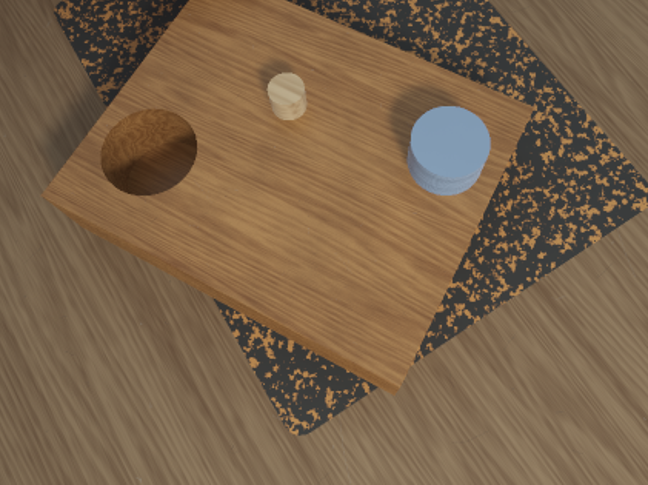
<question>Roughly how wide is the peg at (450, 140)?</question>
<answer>Approx. 39 mm</answer>
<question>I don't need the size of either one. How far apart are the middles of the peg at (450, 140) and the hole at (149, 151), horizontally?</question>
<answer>Approx. 155 mm</answer>
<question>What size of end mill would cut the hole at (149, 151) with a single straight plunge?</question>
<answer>Approx. 51 mm</answer>
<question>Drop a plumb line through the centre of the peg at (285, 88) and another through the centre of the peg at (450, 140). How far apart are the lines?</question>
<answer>Approx. 89 mm</answer>
